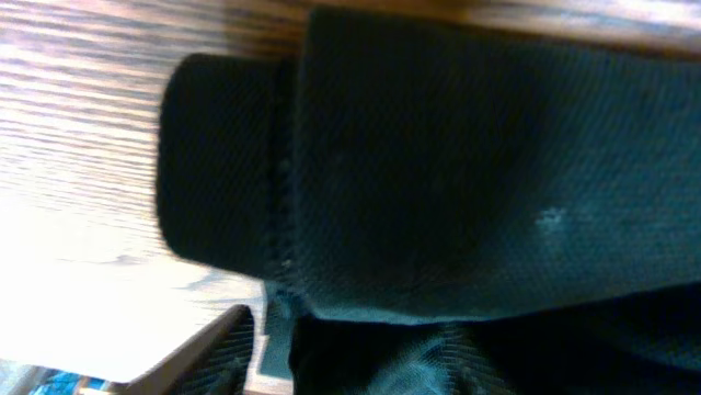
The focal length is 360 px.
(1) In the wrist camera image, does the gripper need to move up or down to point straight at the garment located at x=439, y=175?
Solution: It's up.
